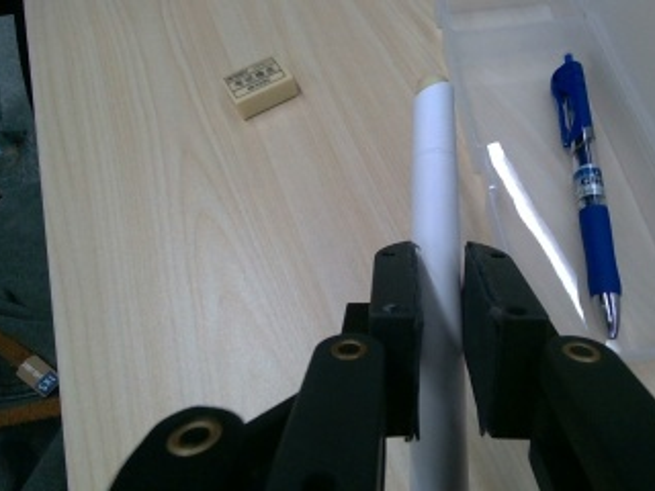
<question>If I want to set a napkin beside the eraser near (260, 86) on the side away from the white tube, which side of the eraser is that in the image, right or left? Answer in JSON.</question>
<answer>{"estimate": "left"}</answer>
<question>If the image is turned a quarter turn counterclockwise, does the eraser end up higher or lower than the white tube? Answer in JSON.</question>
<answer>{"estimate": "lower"}</answer>
